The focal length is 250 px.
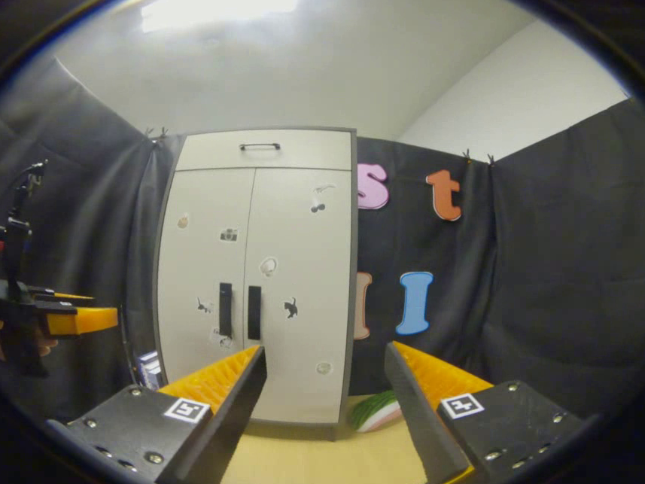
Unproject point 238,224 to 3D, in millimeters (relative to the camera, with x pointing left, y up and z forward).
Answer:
(201, 48, 554)

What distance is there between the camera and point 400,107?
2.30 metres

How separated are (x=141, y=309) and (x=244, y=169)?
79.4 centimetres

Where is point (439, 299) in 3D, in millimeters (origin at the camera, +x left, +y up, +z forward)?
(-508, -279, 934)

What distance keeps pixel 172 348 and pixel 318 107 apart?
2.81 meters

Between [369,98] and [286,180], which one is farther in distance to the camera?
[369,98]

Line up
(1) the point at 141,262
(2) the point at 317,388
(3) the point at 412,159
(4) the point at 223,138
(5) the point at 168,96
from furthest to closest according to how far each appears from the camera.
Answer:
(5) the point at 168,96, (3) the point at 412,159, (1) the point at 141,262, (4) the point at 223,138, (2) the point at 317,388

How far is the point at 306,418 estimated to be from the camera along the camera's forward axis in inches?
18.34

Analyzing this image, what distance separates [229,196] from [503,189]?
1277 mm

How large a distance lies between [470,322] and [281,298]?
36.82 inches

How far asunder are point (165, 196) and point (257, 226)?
0.30m

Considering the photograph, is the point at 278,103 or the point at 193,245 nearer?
the point at 193,245

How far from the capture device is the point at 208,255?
531 mm

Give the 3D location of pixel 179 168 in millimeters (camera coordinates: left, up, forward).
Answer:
(411, 244, 577)

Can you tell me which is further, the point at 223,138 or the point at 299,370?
the point at 223,138

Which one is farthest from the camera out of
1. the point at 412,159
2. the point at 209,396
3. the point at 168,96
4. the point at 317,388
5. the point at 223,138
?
the point at 168,96

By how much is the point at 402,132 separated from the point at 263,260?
303.0 centimetres

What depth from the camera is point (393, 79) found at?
1.87m

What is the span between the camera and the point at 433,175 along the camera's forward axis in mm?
1028

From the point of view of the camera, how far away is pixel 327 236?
22.14 inches

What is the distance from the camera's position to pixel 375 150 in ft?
3.40

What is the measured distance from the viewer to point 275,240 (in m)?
0.55

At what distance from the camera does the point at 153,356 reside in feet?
1.84
